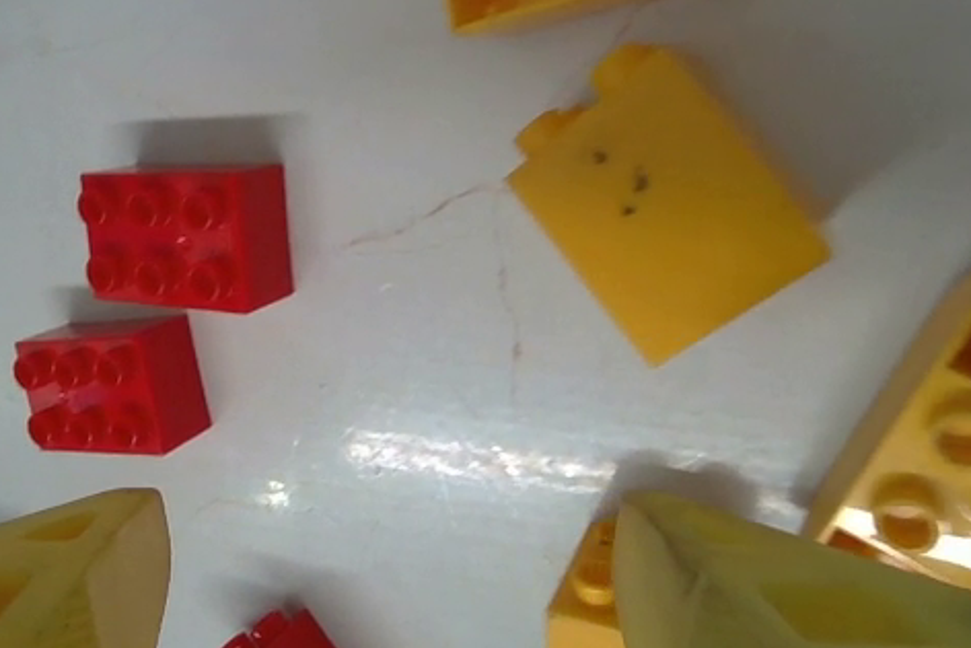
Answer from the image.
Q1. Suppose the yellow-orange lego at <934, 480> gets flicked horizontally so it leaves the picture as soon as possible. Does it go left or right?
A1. Right.

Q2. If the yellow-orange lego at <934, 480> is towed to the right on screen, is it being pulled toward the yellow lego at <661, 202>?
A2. No.

